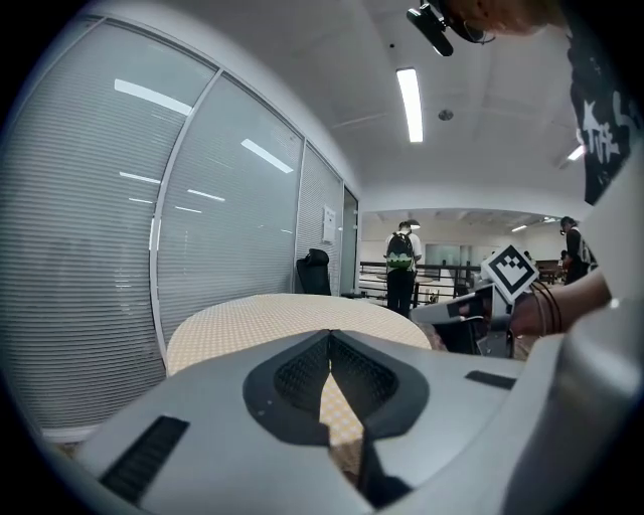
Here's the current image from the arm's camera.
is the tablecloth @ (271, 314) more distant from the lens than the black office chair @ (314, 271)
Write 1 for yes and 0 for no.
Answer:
0
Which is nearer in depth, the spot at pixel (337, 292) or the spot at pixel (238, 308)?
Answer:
spot at pixel (238, 308)
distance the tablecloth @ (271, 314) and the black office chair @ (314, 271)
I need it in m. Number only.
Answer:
0.86
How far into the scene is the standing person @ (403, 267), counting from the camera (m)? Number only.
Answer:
1.75
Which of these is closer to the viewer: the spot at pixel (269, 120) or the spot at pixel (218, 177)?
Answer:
spot at pixel (218, 177)
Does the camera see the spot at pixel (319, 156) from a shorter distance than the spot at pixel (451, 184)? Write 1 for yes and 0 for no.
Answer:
1
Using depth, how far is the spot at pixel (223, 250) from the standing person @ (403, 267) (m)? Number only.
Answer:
1.84
